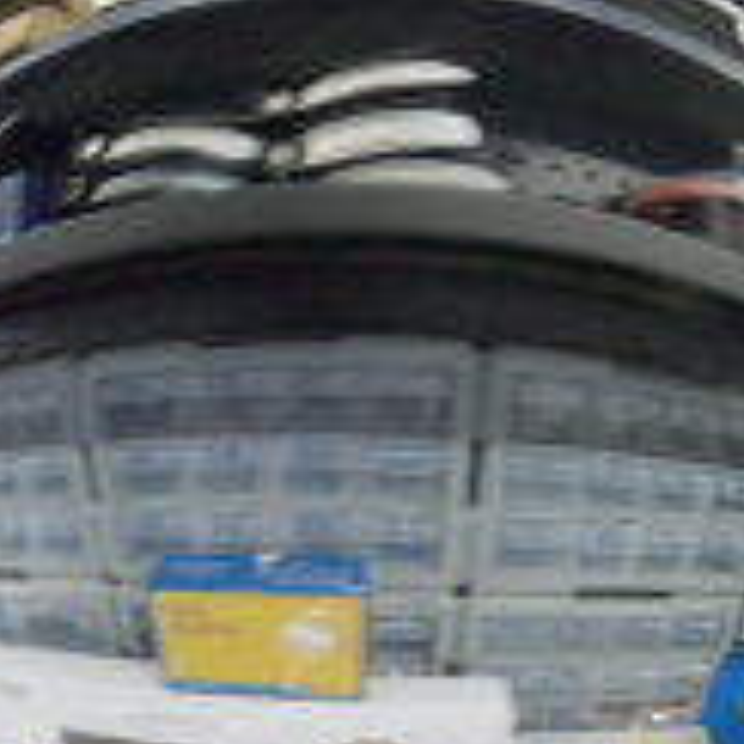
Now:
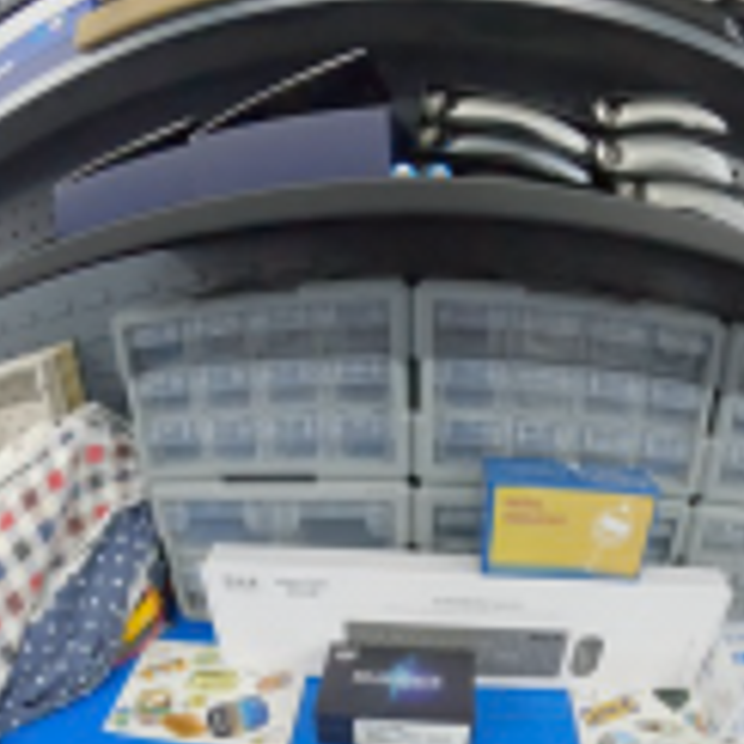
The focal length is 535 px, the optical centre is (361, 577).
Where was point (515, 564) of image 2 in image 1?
[198, 679]
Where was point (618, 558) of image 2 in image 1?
[328, 673]
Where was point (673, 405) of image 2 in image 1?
[407, 470]
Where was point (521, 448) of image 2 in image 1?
[214, 539]
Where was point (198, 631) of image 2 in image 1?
out of view
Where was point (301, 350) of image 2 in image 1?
out of view
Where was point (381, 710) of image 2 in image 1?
out of view
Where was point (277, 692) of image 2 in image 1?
out of view
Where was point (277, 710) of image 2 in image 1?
out of view
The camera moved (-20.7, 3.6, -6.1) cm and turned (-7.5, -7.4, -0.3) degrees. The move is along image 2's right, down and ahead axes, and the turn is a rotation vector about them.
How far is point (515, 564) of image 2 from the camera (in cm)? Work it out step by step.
In image 1: (198, 679)
Lens distortion: too large to triangulate
Depth ≈ 46.0 cm
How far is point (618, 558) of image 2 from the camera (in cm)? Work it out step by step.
In image 1: (328, 673)
Lens distortion: too large to triangulate
Depth ≈ 44.1 cm
